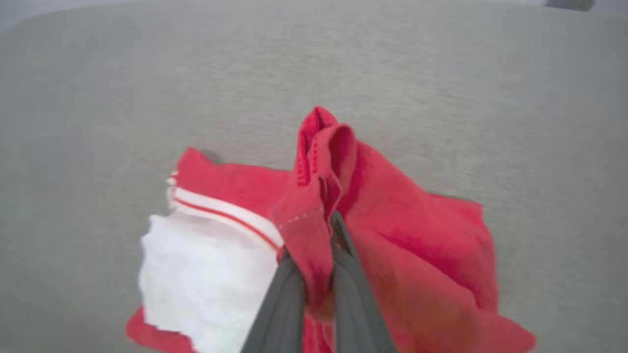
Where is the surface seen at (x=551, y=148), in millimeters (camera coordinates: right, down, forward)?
(201, -23, 198)

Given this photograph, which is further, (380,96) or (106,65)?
(106,65)

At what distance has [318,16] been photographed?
0.945 ft

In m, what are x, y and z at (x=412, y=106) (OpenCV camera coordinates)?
(0.094, -0.065, 0.228)

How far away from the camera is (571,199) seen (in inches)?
7.06

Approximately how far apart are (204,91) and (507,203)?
304 millimetres

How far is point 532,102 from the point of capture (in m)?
0.216

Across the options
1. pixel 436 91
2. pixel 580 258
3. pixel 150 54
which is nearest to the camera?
pixel 580 258

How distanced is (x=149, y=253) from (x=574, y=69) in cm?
41.8

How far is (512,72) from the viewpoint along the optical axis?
0.752ft

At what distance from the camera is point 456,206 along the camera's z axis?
0.185 meters

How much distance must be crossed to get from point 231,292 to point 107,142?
23.1cm

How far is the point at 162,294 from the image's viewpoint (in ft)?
0.593

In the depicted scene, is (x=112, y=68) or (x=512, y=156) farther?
(x=112, y=68)

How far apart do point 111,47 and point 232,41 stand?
190mm

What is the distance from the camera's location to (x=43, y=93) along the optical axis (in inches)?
12.65

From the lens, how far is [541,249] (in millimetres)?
171

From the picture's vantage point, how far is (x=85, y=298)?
0.739ft

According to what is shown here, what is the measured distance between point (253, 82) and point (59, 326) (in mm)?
318

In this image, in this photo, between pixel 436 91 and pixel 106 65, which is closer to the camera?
pixel 436 91

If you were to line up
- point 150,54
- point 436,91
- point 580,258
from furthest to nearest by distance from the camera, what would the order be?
point 150,54, point 436,91, point 580,258

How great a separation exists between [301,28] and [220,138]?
0.534 feet

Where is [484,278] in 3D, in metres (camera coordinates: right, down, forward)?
(0.113, 0.067, 0.158)
